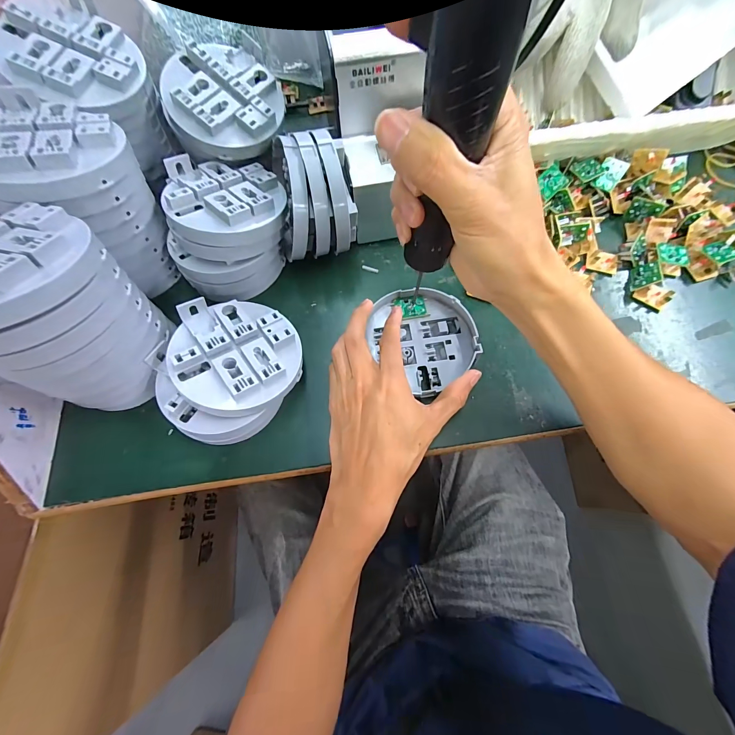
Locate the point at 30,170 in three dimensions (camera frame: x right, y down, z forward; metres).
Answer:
(-0.220, -0.129, 0.211)

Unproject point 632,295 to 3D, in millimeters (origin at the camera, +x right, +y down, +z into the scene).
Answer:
(267, -73, 325)

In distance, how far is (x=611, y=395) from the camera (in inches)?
8.21

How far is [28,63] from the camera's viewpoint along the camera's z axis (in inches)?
9.64

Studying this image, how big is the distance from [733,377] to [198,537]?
2.931 ft

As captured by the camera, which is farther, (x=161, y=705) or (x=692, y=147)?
(x=161, y=705)

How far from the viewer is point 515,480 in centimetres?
45.7

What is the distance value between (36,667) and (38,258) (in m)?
0.48

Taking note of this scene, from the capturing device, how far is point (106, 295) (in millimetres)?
218

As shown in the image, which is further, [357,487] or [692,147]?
[692,147]

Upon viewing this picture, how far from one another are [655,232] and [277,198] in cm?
38.7

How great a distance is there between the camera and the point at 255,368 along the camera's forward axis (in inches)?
10.07

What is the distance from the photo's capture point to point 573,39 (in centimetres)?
31.1

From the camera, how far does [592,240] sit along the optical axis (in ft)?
1.10

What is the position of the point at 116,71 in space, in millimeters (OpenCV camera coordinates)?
(-205, -242, 265)

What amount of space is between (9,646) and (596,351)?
2.012 ft

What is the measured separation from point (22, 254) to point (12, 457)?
0.18m

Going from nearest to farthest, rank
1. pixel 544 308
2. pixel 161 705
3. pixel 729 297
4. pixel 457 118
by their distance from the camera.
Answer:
pixel 457 118 < pixel 544 308 < pixel 729 297 < pixel 161 705

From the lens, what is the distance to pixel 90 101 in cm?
26.1

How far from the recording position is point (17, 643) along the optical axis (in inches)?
13.61

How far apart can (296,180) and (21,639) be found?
553 mm

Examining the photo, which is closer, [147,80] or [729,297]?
[147,80]

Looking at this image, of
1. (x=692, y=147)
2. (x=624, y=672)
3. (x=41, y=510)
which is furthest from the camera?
(x=624, y=672)
